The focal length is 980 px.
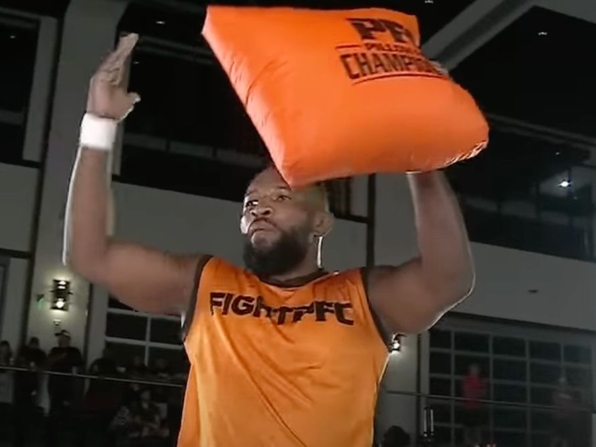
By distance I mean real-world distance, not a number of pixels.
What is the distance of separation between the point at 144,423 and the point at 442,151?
17.1 feet

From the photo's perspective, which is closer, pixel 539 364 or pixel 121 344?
pixel 121 344

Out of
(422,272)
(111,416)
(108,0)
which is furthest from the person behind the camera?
(108,0)

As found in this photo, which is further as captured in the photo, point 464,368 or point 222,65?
point 464,368

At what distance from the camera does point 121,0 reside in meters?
8.39

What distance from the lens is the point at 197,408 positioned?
5.13ft

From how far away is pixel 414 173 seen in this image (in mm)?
1479

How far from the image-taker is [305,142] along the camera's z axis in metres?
1.34

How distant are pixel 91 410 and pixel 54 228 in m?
2.42

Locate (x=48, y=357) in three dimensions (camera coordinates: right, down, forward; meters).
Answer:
(-1.94, 1.04, 7.58)

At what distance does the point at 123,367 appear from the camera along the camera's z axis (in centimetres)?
796

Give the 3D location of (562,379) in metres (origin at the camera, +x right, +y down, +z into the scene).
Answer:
(2.95, 1.74, 10.98)

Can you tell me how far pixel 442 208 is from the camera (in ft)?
4.85

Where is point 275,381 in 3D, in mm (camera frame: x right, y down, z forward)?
(-35, 241, 1492)

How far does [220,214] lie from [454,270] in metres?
7.55

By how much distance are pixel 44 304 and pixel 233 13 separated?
6.85 m

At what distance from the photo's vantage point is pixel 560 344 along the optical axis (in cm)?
1104

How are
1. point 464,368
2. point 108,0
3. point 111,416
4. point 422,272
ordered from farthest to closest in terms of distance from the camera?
point 464,368 > point 108,0 > point 111,416 > point 422,272

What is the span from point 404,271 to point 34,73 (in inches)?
302

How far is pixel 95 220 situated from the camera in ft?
5.07

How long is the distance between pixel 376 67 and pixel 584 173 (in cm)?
1041

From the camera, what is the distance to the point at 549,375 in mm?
11052

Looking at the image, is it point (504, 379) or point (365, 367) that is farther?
point (504, 379)
